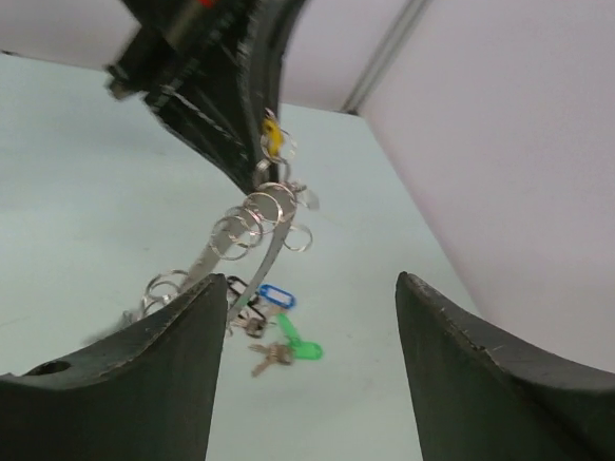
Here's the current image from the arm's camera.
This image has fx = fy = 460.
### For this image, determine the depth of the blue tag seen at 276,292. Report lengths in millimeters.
577

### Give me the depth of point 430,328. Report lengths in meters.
0.104

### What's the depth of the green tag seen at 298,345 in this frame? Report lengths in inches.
21.3

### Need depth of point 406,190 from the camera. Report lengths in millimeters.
883

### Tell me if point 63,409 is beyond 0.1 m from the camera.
No

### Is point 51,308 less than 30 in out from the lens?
Yes

